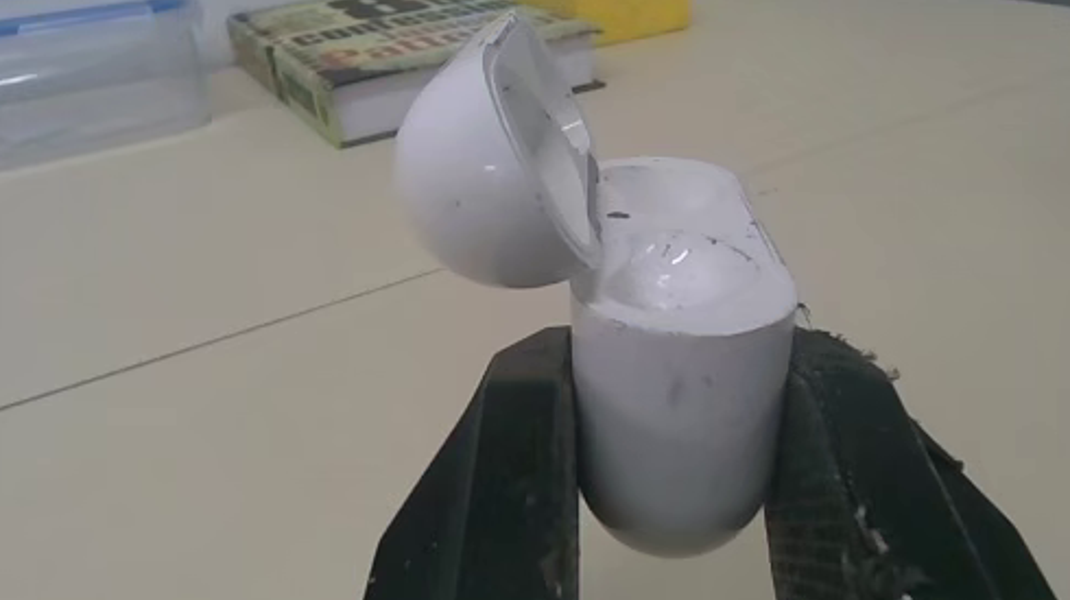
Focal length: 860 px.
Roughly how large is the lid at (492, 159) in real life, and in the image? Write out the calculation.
Actual size ~ 2.1 cm
Edge pixels: (446, 65), (554, 282)
Size in the image = sqrt((554 - 446)**2 + (282 - 65)**2) = 242 px
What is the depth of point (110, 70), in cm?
44.5
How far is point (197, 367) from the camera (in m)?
0.268
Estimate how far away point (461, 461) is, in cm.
6.9
